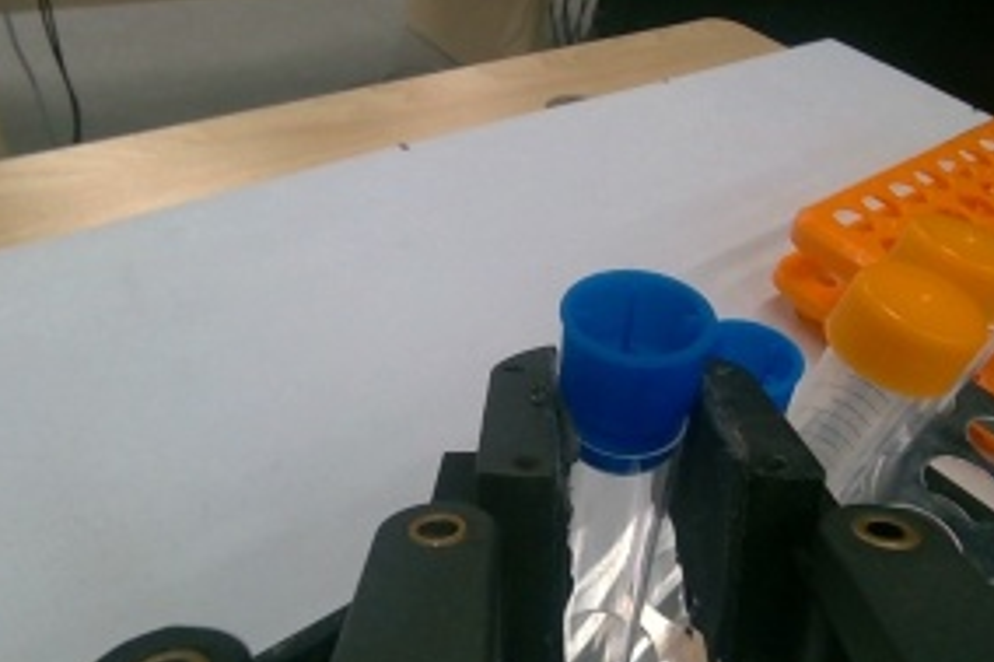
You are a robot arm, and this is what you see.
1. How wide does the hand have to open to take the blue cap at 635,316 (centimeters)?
Close to 1.7 centimeters.
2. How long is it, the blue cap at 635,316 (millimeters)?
It's 26 millimeters long.
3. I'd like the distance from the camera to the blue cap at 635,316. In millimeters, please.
It's about 101 millimeters away.
